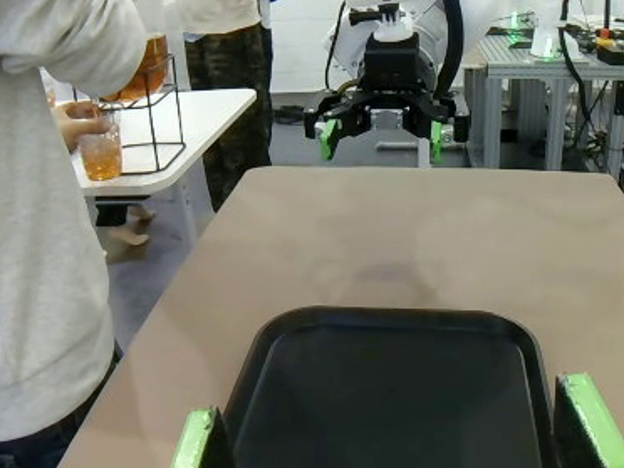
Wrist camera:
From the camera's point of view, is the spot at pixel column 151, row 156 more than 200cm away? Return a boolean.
false
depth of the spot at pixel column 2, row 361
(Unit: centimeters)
49.7cm or so.
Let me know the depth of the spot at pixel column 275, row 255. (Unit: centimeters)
Estimated at 73.1cm.
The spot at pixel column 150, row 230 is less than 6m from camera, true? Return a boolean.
true
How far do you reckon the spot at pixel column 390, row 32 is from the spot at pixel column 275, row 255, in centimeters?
It's about 31.7cm.
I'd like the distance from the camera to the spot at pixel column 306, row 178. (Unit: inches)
About 36.7in from the camera.
